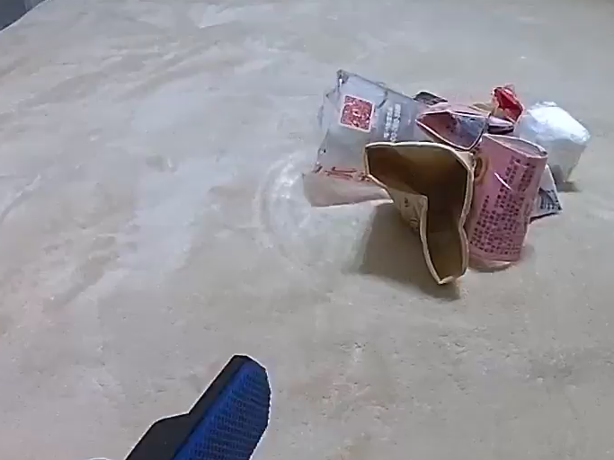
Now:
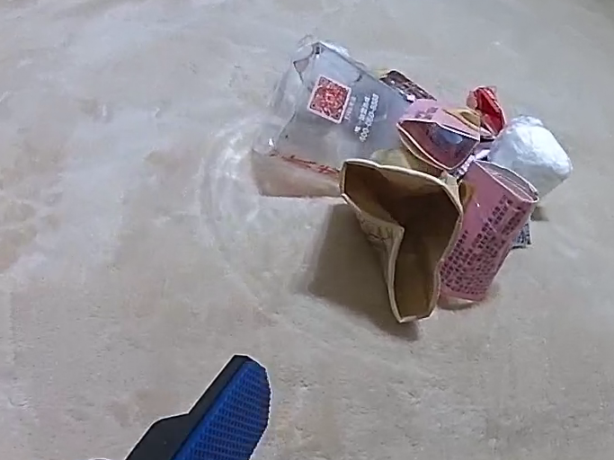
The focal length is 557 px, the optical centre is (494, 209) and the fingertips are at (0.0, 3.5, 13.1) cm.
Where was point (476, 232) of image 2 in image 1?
[495, 194]
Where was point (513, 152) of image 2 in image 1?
[531, 132]
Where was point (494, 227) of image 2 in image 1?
[510, 186]
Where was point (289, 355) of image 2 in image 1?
[343, 323]
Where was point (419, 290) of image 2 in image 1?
[455, 256]
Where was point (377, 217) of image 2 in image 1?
[403, 192]
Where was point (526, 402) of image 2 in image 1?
[569, 343]
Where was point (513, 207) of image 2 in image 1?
[523, 165]
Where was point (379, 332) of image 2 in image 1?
[424, 296]
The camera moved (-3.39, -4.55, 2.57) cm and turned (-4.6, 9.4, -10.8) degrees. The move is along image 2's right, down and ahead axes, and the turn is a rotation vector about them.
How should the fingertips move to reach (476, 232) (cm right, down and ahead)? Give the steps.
Match in image 1: (495, 194)
Lens distortion: small
Corrected for the turn = (495, 194) rotated by (4.6, -9.4, 10.8) degrees = (410, 140)
Disparity in y = 140 − 232 = -92 px
Pixels from centre = 140 − 209 = -69 px
Depth = (focal length × move down − pixels from centre × move ahead) / disparity = (557 × (-4.55) − (-69) × 2.57) / (-92) = (-2534.35 − (-177.33)) / (-92) = -2357.02 / (-92) = 25.6 cm
Right of the camera = (x − centre x) × depth / focal length = (476 − 494) × 25.6 / 557 = -0.8 cm
Down from the camera = (y − centre y) × depth / focal length = (232 − 209) × 25.6 / 557 = 1.1 cm
From the fingertips = (right, down, depth) − fingertips = (-0.8, 1.1, 25.6) − (0.0, 3.5, 13.1) = (-0.8, -2.4, 12.5) cm
Between the fingers? no
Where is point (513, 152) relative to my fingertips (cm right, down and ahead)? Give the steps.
Match in image 1: (531, 132)
Lens distortion: small
Corrected for the turn = (531, 132) rotated by (4.6, -9.4, 10.8) degrees = (458, 86)
Disparity in y = 86 − 152 = -66 px
Pixels from centre = 86 − 209 = -123 px
Depth = (focal length × move down − pixels from centre × move ahead) / disparity = (557 × (-4.55) − (-123) × 2.57) / (-66) = (-2534.35 − (-316.11)) / (-66) = -2218.24 / (-66) = 33.6 cm
Right of the camera = (x − centre x) × depth / focal length = (513 − 494) × 33.6 / 557 = 1.1 cm
Down from the camera = (y − centre y) × depth / focal length = (152 − 209) × 33.6 / 557 = -3.4 cm
From the fingertips = (right, down, depth) − fingertips = (1.1, -3.4, 33.6) − (0.0, 3.5, 13.1) = (1.1, -6.9, 20.5) cm
Between the fingers? no
